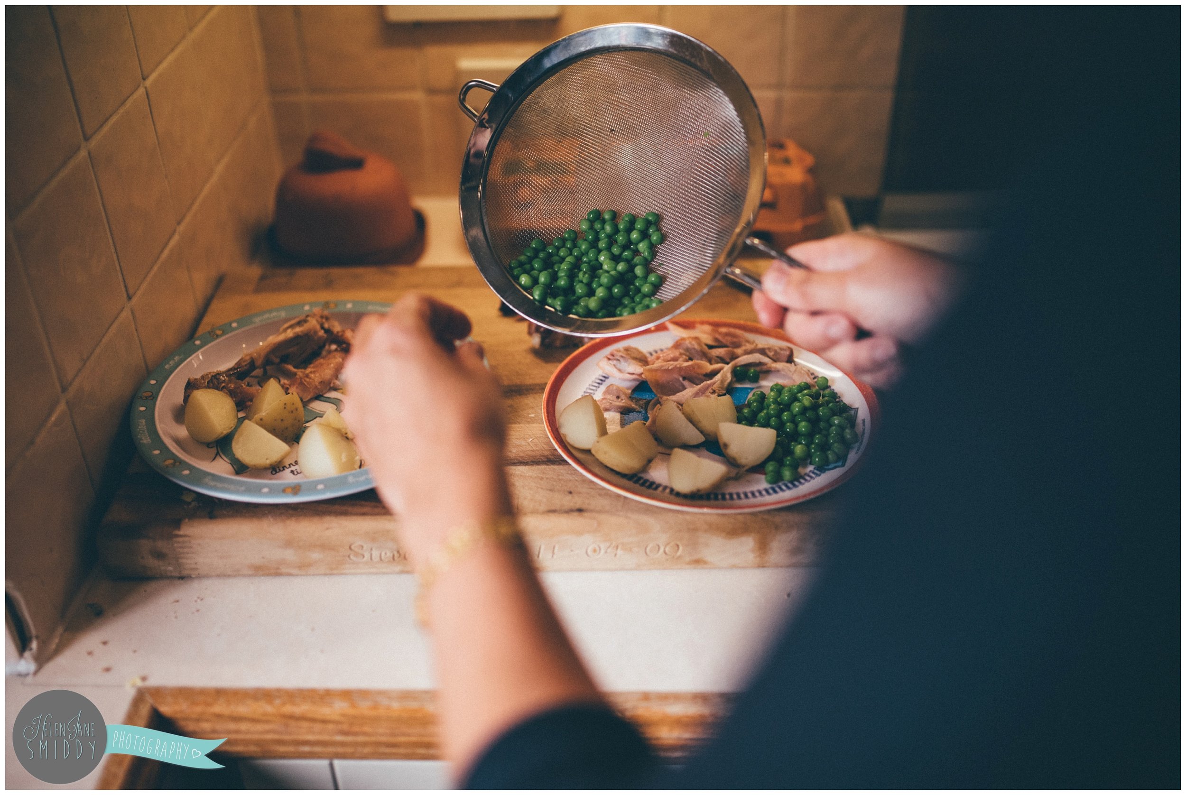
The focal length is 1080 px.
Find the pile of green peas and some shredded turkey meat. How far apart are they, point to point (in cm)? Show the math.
Pile of green peas: pixel (596, 266), depth ~ 76.4 cm
Shredded turkey meat: pixel (698, 363), depth ~ 79.7 cm
Gap in the image plane ~ 10.2 cm
Depth gap = 79.7 - 76.4 = 3.3 cm
Straight-line distance = sqrt(gap in the image plane**2 + depth gap**2) = sqrt(10.2**2 + 3.3**2) = 10.7 cm
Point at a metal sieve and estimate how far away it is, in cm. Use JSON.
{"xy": [617, 161], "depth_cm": 77.4}
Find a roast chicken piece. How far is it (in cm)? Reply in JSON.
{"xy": [288, 361], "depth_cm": 81.5}
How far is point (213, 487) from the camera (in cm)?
68.5
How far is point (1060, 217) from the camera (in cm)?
49.4
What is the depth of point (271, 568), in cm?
70.2
